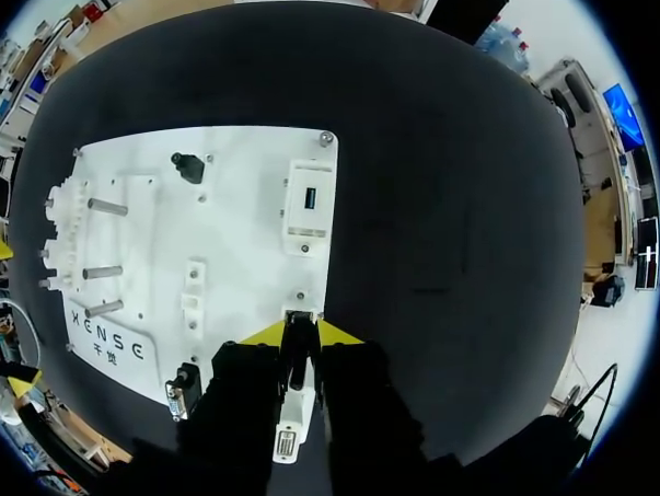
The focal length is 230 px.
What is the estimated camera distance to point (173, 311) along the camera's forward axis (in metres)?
0.14

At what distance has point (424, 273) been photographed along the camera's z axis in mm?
168

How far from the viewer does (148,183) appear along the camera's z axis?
13.6 cm

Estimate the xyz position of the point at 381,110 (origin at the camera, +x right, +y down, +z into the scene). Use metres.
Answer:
(0.045, -0.114, 0.165)

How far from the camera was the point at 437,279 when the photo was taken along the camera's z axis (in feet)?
0.56

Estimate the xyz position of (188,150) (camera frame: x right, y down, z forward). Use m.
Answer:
(-0.109, -0.076, 0.144)

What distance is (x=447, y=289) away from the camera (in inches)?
6.71

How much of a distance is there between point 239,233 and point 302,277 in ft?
0.17

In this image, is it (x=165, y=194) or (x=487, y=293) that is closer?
(x=165, y=194)

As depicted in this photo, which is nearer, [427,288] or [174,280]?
[174,280]

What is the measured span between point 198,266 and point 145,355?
107 mm

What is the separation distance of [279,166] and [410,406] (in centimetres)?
23.3

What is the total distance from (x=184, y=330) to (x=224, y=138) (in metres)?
0.15

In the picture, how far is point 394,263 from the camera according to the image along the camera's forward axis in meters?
0.17

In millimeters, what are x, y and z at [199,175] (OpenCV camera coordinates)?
(-84, -47, 128)

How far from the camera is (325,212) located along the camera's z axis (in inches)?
5.26

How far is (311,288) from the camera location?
153 millimetres

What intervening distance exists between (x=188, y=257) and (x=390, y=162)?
166mm

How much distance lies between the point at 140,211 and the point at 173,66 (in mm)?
166

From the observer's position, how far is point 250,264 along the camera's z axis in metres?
0.15

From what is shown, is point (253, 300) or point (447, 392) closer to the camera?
point (253, 300)
